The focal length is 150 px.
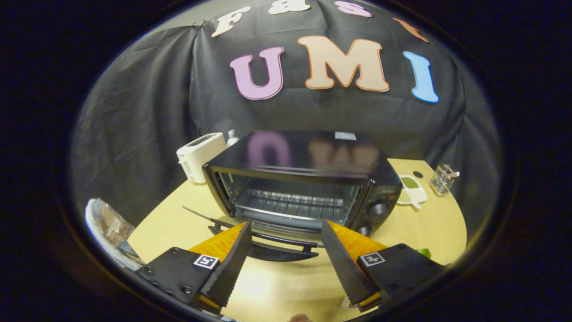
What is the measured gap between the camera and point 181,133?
674 millimetres

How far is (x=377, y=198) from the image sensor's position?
177mm

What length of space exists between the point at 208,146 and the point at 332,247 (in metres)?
0.580

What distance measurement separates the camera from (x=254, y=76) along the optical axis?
566 mm

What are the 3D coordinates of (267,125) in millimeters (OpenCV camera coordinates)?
(-115, -242, 712)

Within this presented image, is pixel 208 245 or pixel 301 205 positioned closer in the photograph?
pixel 208 245

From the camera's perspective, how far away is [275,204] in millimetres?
364

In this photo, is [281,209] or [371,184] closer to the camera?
[371,184]

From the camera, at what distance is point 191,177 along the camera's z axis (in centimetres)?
48.9

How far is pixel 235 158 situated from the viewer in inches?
10.19

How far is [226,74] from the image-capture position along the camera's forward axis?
57.8cm

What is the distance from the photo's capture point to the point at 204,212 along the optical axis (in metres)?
0.383

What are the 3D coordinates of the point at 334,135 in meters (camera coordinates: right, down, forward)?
(0.106, -0.087, 0.333)

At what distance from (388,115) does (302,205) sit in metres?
0.553

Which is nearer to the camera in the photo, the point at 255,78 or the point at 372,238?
the point at 372,238

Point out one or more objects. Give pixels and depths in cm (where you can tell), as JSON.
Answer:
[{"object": "door handle", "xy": [279, 252], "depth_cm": 14.3}, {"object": "white toaster", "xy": [199, 156], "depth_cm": 48.0}, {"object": "black toaster oven", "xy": [304, 179], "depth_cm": 19.7}, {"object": "wire holder", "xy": [442, 180]}, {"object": "wire rack", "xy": [295, 201]}, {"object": "yellow table", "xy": [178, 223], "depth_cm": 33.8}]

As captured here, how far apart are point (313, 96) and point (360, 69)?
0.259m

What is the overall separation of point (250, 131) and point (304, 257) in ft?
2.438
